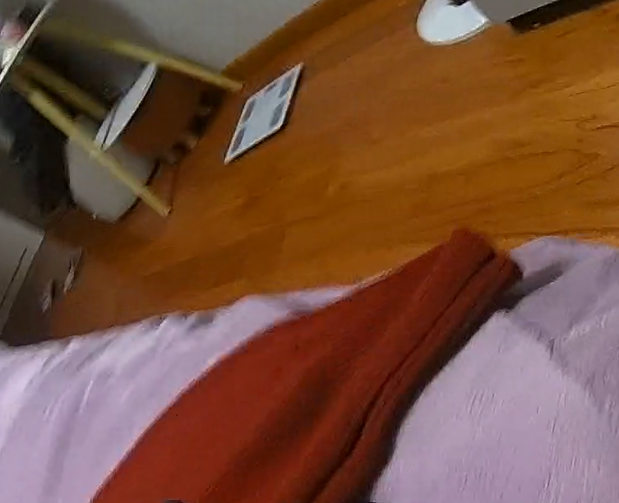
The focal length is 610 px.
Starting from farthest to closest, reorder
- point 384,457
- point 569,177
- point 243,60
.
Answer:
point 243,60
point 569,177
point 384,457

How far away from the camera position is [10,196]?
3296 millimetres

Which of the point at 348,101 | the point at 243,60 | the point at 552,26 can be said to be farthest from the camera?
the point at 243,60

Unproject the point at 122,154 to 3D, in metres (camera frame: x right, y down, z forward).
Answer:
(-0.617, -0.340, 1.973)

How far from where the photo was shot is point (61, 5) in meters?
1.875

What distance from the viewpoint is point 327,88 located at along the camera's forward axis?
1.538 m

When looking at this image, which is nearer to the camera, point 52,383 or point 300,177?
point 52,383

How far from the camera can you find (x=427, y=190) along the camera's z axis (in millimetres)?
1060

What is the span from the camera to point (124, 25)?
193.3cm

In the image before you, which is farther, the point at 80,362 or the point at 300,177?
the point at 300,177

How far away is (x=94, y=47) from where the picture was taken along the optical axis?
2014 mm

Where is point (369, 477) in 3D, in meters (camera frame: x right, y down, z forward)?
(0.016, 0.058, 0.151)

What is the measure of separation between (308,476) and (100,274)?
2.311 m

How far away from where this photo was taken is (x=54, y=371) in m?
0.429

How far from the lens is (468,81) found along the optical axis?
111.1 centimetres

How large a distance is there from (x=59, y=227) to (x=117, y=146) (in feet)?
5.199

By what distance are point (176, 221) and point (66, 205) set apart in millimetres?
661

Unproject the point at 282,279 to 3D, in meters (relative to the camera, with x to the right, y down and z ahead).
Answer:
(-0.057, 0.058, 1.289)

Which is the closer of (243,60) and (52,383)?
(52,383)

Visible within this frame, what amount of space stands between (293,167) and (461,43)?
51.5cm

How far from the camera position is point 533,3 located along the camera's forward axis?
954 millimetres

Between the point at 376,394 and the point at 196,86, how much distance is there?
2074 mm

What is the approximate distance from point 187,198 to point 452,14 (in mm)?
1060
